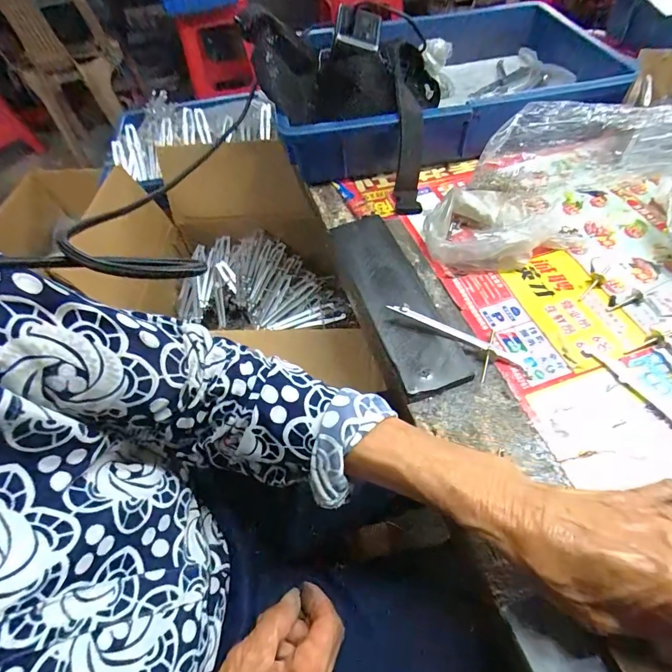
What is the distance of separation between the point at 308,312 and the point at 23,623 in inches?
19.87

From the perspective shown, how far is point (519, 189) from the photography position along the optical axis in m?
0.44

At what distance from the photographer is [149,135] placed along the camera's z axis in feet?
2.67

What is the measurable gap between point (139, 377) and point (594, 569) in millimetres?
243

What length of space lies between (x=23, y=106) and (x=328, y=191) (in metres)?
2.48

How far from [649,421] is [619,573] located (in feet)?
0.53

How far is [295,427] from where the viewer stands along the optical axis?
0.25 m

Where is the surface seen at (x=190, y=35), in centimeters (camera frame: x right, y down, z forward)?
(-79.3, -165.5, 224.7)

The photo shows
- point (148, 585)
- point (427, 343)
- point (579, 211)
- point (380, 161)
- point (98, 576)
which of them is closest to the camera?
point (98, 576)

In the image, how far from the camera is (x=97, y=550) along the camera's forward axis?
0.23 m

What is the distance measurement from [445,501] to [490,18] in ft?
2.52

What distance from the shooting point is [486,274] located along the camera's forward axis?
38.2 cm

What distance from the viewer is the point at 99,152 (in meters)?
2.10

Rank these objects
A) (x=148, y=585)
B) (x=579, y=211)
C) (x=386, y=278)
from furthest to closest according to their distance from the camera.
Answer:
1. (x=579, y=211)
2. (x=386, y=278)
3. (x=148, y=585)

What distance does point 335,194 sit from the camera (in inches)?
19.41

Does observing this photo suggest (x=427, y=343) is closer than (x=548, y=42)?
Yes

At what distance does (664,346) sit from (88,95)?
251.2 centimetres

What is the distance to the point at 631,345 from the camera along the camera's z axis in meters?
0.32

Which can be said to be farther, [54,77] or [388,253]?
[54,77]

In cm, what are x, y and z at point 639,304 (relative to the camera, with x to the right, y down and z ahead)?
(27.1, -2.8, 34.5)

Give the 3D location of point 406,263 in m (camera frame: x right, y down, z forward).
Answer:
(0.071, -0.072, 0.395)

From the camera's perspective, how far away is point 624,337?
0.33 metres
